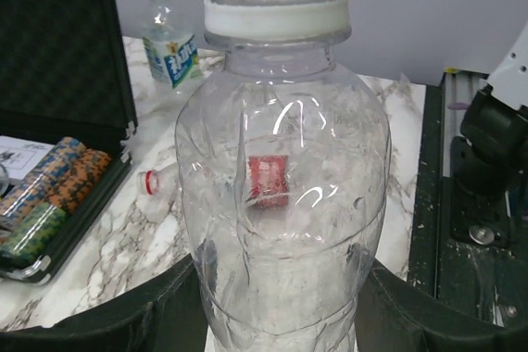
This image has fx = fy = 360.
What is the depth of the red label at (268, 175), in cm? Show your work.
Actual span ≈ 1.1 cm
Opposite edges: (268, 157), (269, 207)
Span in the image = √((269 − 268)² + (207 − 157)²) = 50 px
Distance from the camera = focal length × actual span ÷ span in the image = 360 × 1.1 ÷ 50 = 7.9 cm
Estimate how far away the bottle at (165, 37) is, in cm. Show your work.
Actual span ≈ 6.7 cm
Opposite edges: (144, 42), (193, 32)
Span in the image = √((193 − 144)² + (42 − 32)²) = 50 px
Distance from the camera = focal length × actual span ÷ span in the image = 360 × 6.7 ÷ 50 = 48.2 cm
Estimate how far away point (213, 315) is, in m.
0.107
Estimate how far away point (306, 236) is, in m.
0.080
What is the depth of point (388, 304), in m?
0.089
